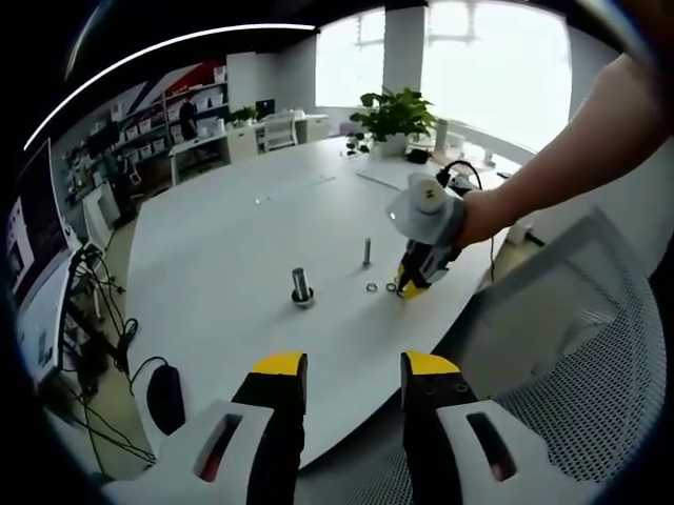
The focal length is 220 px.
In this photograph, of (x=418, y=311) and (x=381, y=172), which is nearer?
(x=418, y=311)

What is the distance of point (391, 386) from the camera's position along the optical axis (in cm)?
24.1

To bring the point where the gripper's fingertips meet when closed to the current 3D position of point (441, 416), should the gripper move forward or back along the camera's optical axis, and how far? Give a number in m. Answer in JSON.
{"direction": "back", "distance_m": 0.071}

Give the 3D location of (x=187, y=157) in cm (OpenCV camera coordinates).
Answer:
(-358.5, -213.6, 361.7)

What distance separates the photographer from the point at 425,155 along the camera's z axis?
0.940 meters

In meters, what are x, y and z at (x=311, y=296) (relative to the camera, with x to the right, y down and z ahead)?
(-0.060, 0.066, 0.339)

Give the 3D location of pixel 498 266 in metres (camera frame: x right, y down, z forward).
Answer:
(1.179, 0.104, 1.474)

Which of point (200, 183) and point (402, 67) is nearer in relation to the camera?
point (200, 183)

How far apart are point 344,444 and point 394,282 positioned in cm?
27.1

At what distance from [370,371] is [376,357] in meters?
0.023

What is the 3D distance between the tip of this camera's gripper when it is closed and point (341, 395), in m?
0.164

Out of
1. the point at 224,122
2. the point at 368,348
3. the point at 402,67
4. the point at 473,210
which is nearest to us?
the point at 473,210

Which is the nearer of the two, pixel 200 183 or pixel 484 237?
pixel 484 237

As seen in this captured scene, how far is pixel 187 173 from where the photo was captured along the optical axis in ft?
11.342

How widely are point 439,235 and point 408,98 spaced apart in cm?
93.9

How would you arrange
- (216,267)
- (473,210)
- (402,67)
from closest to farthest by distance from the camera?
1. (473,210)
2. (216,267)
3. (402,67)

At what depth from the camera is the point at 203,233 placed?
491 mm

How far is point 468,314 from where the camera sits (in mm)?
336

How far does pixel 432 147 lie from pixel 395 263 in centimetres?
111.7

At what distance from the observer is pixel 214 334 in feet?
0.933

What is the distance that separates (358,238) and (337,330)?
0.227 meters

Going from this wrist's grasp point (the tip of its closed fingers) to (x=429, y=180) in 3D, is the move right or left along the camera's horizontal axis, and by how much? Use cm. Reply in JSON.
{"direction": "right", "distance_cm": 8.0}

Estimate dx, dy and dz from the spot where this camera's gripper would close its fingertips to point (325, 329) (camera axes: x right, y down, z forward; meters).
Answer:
(-0.032, 0.060, 0.183)

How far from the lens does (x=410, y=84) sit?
2256 mm

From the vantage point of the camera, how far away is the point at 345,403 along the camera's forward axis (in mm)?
224

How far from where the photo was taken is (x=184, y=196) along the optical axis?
2.278 ft

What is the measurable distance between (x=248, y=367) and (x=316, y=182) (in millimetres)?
613
